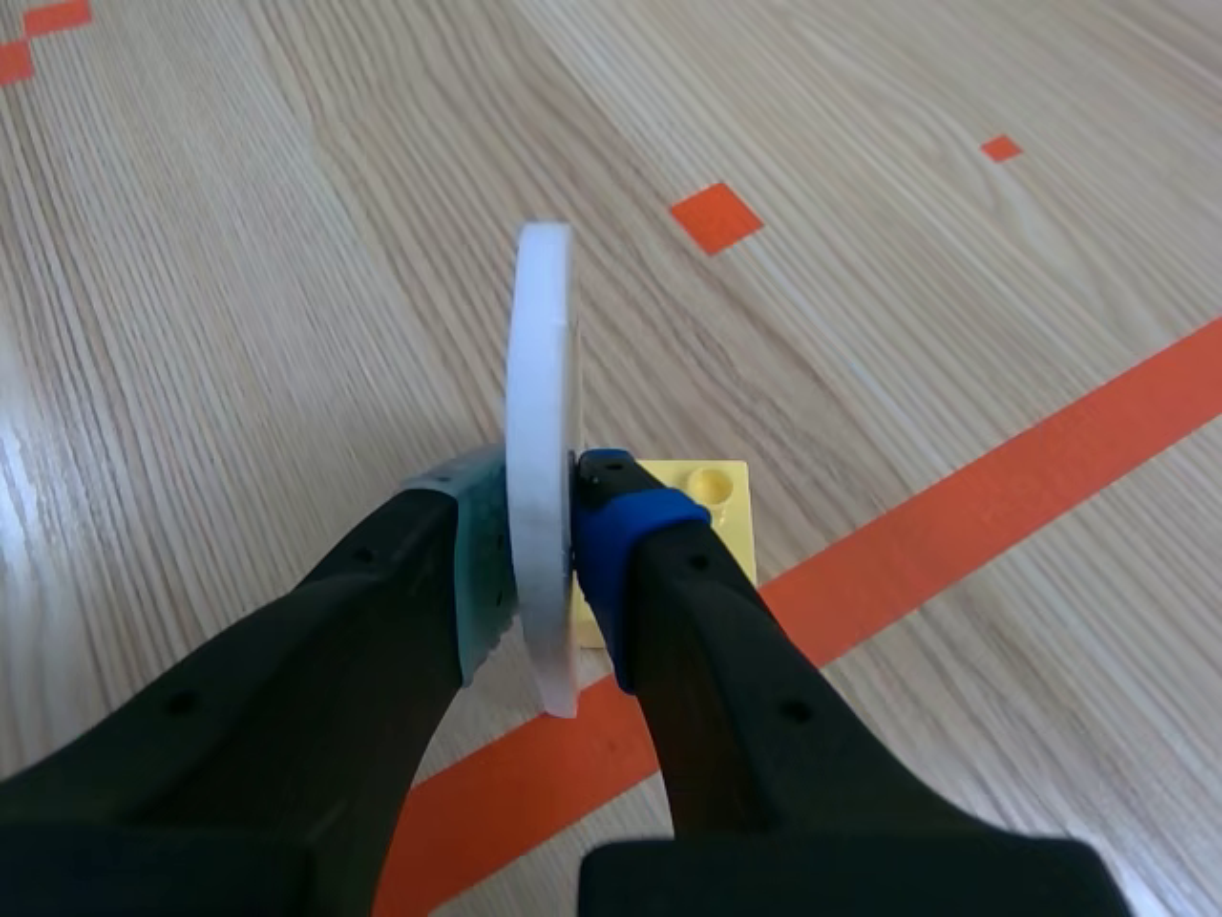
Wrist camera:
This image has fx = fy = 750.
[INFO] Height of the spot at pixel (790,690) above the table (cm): 8
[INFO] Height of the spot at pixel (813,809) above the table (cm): 9
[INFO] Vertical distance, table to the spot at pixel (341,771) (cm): 7
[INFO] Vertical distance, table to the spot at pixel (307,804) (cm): 8
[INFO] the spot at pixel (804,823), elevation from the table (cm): 9
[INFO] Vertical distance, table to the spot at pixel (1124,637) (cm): 0
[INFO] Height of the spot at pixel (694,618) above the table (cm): 8
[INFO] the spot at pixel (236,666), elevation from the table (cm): 9
